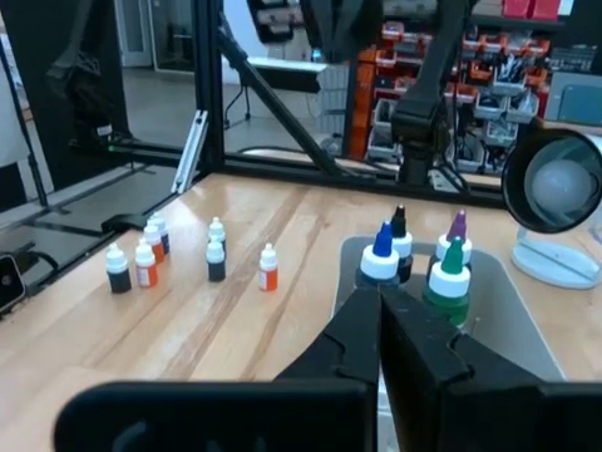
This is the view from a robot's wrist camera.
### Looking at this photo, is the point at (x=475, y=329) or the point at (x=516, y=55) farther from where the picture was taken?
point at (x=516, y=55)

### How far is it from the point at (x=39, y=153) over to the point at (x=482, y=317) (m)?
2.66

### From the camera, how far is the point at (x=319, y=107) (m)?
2.72

